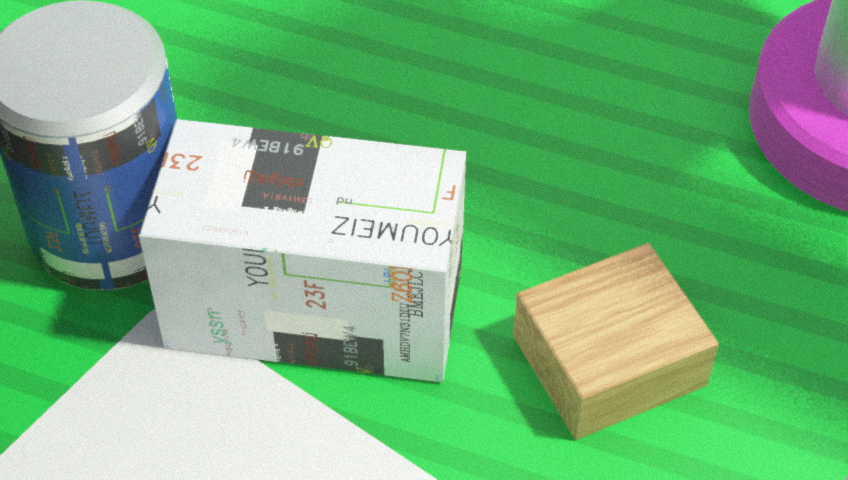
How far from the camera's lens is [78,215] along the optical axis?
0.651m

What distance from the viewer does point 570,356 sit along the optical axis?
0.638 m

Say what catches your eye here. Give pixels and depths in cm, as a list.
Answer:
- box [306, 249]: 61.0 cm
- can [84, 136]: 61.3 cm

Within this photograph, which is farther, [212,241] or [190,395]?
[190,395]

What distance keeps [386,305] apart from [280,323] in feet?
0.161

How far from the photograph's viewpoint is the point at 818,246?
2.343 ft

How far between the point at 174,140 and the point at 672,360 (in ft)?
0.718

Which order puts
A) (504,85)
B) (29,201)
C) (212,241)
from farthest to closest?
(504,85), (29,201), (212,241)

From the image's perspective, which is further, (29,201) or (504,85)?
(504,85)

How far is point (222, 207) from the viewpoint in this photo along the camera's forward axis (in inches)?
24.51

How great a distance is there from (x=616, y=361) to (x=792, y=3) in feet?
0.865

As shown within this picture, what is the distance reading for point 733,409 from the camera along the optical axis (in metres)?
0.662

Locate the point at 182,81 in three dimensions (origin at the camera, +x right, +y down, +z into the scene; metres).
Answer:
(-0.117, -0.077, 0.773)

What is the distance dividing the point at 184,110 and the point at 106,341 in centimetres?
13.4

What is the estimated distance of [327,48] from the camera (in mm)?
787

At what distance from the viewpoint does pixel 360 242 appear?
0.612 meters

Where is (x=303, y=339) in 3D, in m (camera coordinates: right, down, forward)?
(-0.050, 0.041, 0.656)

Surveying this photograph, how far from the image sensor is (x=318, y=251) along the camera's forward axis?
24.00 inches
